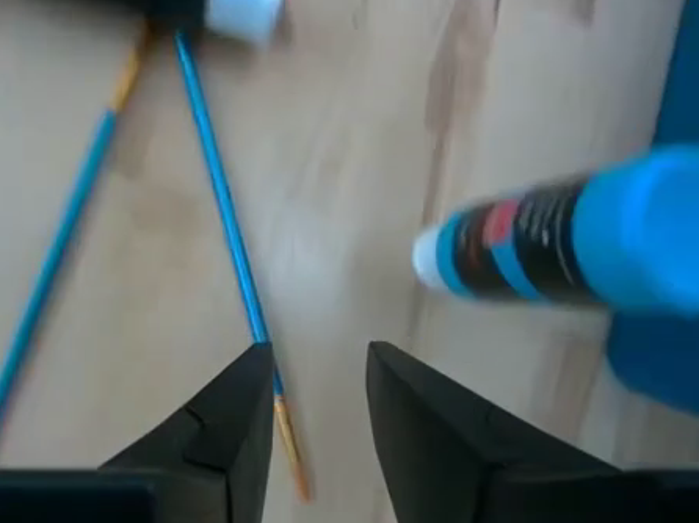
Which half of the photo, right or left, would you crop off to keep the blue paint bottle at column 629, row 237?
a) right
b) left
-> b
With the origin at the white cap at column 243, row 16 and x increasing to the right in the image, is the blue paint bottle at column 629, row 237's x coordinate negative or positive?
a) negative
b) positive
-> b
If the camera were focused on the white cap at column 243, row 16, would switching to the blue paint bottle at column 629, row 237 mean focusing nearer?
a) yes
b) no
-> a
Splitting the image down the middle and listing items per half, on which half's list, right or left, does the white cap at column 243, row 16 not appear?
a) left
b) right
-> b
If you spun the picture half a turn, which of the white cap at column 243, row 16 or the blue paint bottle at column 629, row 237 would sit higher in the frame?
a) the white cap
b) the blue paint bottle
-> b
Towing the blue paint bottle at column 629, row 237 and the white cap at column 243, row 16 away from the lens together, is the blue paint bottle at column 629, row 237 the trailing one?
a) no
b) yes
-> b
